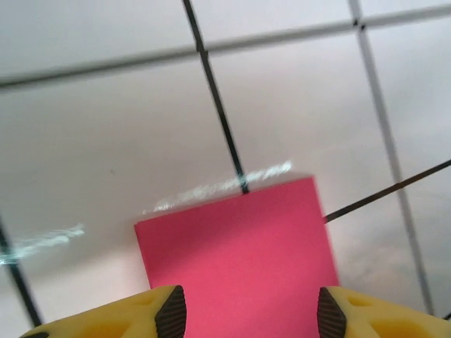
the white tile at x=421, y=57 separation from fingertips (centimeters): 20
the red paper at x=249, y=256 fingertip range (centimeters): 6
